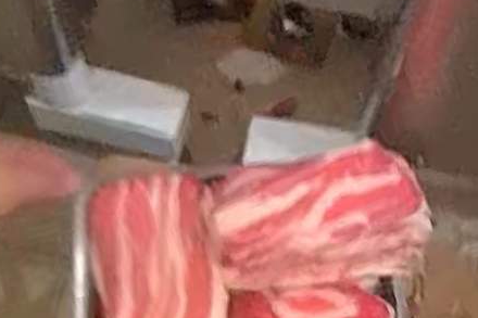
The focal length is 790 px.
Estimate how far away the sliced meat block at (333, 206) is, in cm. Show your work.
Endpoints: (214, 247), (425, 199)
True span ≈ 21.5 cm
Span in the image = √((425 − 214)² + (247 − 199)²) = 216 px
Distance = focal length × true span ÷ span in the image = 790 × 21.5 ÷ 216 = 78.6 cm
